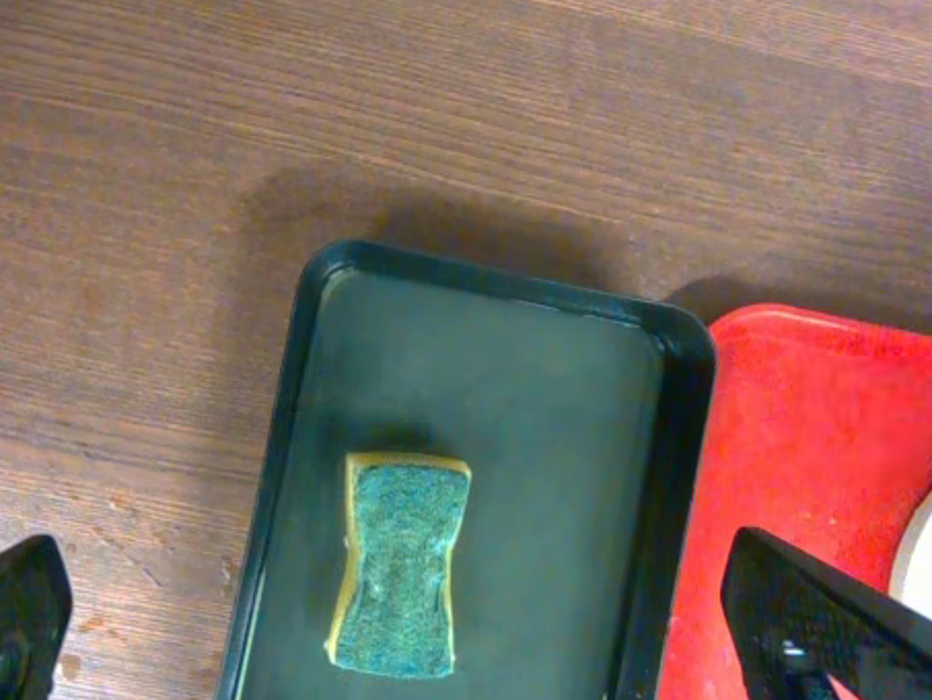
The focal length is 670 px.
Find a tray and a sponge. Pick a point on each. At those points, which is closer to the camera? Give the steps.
Tray: at (515, 373), depth ≈ 32.8 cm
Sponge: at (406, 488), depth ≈ 29.6 cm
Comparison: 29.6 < 32.8
Answer: sponge
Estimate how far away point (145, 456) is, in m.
0.318
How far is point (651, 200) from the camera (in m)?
0.344
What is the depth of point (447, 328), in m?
0.328
